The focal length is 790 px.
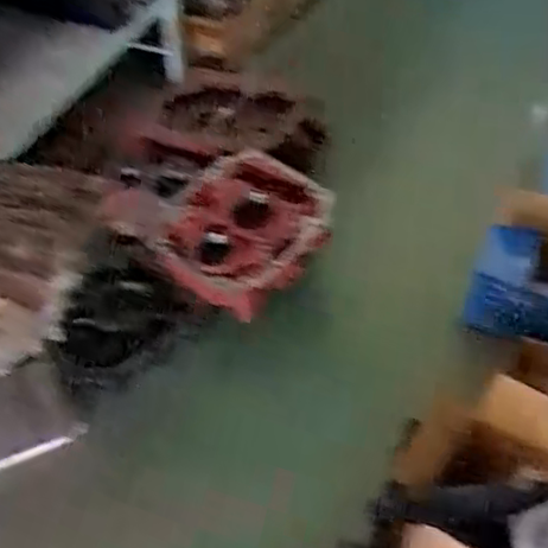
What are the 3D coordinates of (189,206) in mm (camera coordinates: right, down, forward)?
(-194, -153, 1822)

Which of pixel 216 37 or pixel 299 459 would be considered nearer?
pixel 299 459

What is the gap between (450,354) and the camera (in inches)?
71.65

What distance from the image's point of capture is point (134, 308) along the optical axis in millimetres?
1782

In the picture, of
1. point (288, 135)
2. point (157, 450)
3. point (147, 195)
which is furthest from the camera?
point (288, 135)

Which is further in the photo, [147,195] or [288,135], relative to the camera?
[288,135]

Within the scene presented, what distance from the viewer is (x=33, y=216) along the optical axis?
151.2cm

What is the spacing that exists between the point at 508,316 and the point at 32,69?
1.18 metres

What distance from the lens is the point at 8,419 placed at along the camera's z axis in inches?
62.44

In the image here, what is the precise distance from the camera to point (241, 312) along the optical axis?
1.80m

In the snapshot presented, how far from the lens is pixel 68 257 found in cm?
142.0

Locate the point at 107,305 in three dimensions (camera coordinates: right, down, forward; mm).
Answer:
(-367, 70, 1743)

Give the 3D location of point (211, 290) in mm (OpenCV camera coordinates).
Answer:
(-140, 36, 1771)

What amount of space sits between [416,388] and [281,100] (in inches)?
34.68

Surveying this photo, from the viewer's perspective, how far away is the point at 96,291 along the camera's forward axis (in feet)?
5.76

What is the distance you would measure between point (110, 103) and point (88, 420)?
0.90 m

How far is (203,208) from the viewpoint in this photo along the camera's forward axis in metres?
1.82

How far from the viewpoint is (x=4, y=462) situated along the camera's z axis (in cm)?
159.4

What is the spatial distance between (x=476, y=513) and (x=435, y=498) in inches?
2.97

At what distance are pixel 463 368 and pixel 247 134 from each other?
0.87 m

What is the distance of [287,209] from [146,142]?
505 millimetres

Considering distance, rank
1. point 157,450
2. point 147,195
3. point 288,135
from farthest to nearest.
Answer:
point 288,135, point 147,195, point 157,450
